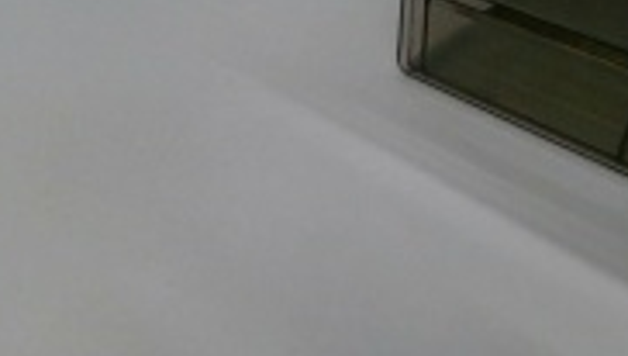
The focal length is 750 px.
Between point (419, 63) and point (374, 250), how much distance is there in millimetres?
83

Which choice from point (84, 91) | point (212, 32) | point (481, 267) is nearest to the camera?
point (481, 267)

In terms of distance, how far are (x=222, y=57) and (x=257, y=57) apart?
0.044 ft

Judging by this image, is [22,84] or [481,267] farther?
[22,84]

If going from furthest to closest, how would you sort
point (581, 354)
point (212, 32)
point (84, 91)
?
1. point (212, 32)
2. point (84, 91)
3. point (581, 354)

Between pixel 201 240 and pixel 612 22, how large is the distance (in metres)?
0.13

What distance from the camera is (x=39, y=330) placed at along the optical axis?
0.645 feet

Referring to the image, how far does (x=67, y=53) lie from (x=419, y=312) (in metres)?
0.18

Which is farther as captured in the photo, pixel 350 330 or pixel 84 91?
pixel 84 91

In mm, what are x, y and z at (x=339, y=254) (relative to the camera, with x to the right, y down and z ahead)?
(7, 22, 212)

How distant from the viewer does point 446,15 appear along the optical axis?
24.7 cm

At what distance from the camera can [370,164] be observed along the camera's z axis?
23.9 centimetres

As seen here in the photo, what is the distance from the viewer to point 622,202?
222mm

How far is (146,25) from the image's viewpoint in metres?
0.31

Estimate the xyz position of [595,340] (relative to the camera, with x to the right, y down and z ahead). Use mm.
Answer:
(69, 40, 188)

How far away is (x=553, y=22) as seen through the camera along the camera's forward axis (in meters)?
0.22

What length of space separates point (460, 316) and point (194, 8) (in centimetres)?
18.1

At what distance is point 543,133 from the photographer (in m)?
0.24

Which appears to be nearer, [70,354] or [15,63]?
[70,354]

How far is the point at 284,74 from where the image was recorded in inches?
10.88

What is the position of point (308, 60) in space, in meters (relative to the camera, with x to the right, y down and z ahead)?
(-0.003, -0.043, 0.282)

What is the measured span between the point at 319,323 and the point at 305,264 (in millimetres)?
20

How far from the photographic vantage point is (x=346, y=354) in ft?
0.62
